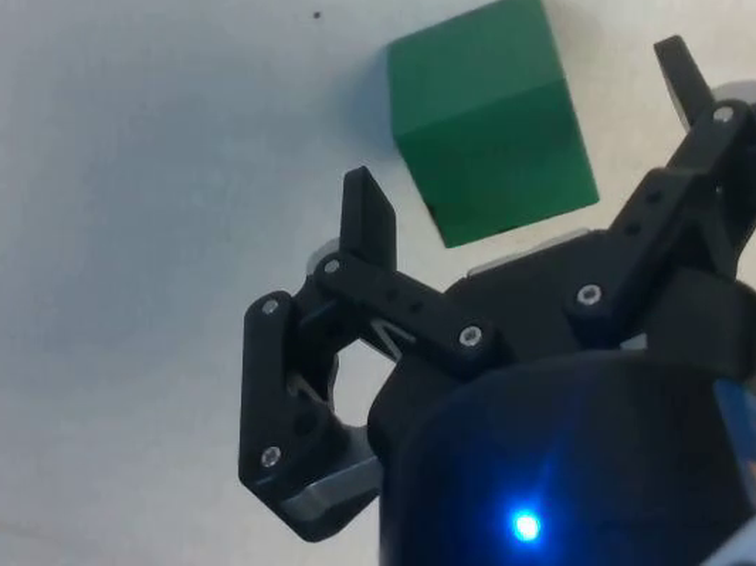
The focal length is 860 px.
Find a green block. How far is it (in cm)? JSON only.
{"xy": [490, 117], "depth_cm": 23.2}
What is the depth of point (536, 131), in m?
0.23
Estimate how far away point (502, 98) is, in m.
0.23
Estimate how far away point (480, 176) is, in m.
0.24
